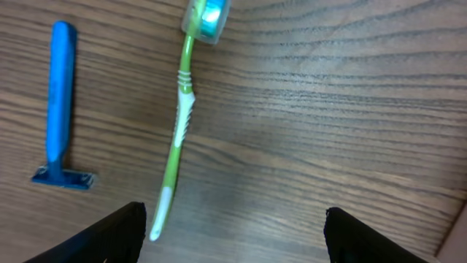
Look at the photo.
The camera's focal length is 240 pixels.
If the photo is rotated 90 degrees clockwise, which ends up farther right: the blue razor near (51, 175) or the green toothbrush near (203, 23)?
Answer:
The green toothbrush
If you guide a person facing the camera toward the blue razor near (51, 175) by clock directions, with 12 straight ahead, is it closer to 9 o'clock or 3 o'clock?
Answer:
3 o'clock
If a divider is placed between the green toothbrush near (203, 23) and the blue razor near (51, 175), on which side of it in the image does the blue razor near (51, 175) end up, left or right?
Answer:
Left
